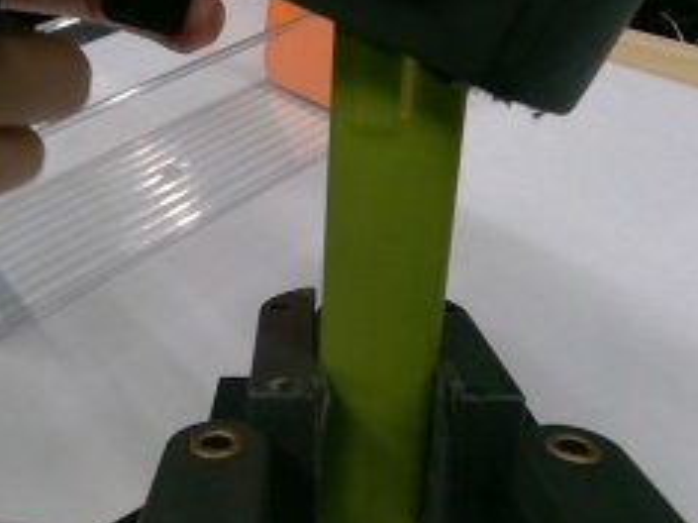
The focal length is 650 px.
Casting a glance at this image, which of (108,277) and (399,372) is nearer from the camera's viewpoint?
(399,372)

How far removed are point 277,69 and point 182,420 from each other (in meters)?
0.24

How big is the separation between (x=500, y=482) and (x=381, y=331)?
0.073ft

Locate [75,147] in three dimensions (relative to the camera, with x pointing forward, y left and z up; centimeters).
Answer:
(35.9, 15.6, 6.5)

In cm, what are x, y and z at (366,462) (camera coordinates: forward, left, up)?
(8.1, -0.2, -2.5)

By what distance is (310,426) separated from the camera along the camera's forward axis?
7.3cm

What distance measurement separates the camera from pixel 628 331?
9.34 inches

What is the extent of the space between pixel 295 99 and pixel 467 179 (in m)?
0.12

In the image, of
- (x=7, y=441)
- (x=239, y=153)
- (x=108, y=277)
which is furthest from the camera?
(x=239, y=153)

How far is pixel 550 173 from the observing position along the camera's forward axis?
313 mm

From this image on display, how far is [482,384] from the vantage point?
76 mm

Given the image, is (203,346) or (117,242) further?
(117,242)

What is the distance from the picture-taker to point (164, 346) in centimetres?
24.1

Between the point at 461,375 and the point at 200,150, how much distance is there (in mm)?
294

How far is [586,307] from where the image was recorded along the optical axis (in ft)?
0.81

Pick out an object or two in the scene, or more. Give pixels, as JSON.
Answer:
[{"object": "thin case", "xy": [387, 236]}]

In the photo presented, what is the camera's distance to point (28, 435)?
0.698 ft

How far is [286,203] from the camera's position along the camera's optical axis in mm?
305
